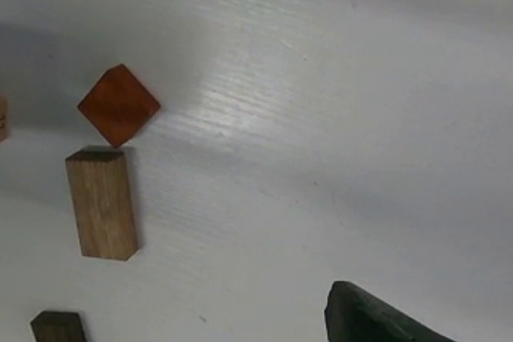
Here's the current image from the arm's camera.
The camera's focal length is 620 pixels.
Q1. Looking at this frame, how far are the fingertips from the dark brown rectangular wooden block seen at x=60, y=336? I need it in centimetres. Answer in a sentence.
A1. Measured from the fingertips, the dark brown rectangular wooden block seen at x=60, y=336 is 25.6 cm away.

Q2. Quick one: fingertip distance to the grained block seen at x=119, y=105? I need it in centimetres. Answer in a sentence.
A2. The distance from the fingertips to the grained block seen at x=119, y=105 is 17.2 cm.

